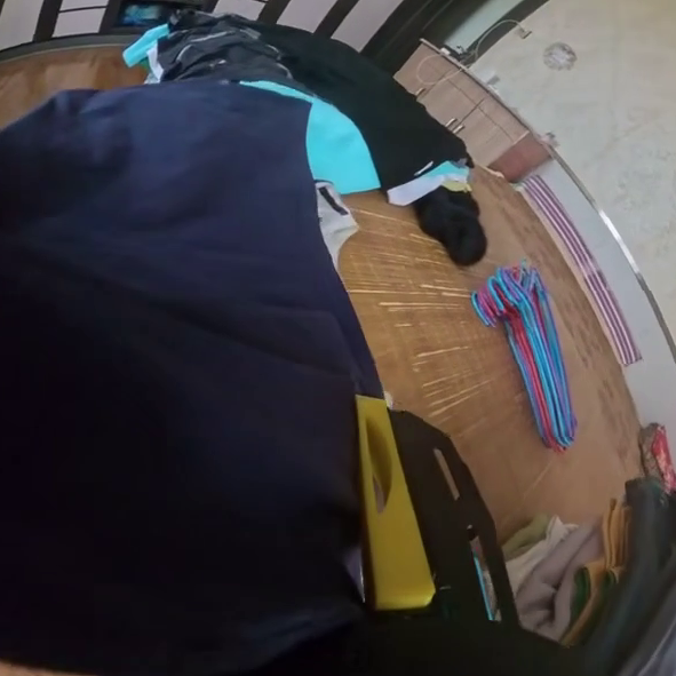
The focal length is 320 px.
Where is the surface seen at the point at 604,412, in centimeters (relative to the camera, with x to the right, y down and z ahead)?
(102.3, 22.9, 95.8)

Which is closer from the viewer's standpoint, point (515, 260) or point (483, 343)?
point (483, 343)

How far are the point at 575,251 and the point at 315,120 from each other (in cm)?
202.4

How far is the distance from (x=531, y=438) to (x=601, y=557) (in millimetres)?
346

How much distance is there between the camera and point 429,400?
411mm

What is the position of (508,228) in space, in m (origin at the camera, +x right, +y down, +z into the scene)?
(0.669, -0.467, 1.177)

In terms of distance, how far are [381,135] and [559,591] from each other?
74.7cm

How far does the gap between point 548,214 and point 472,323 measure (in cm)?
192.5

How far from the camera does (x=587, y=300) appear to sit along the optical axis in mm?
1663

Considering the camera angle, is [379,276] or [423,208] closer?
[379,276]

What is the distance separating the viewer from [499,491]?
412mm

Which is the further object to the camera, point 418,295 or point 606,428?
point 606,428

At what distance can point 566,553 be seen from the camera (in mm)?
271

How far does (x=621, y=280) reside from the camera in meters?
1.56

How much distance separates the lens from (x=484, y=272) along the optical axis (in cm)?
74.2

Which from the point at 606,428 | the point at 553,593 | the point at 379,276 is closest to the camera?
the point at 553,593

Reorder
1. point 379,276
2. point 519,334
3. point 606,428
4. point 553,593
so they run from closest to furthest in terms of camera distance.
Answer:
point 553,593, point 379,276, point 519,334, point 606,428

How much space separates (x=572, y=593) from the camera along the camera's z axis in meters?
0.18

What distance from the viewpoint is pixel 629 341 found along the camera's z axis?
152.5 cm

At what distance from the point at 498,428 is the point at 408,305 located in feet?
0.82

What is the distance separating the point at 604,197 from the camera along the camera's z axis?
5.220 feet

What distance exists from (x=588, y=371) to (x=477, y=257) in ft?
2.55

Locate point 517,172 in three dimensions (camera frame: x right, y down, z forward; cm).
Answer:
(118.3, -118.6, 189.6)
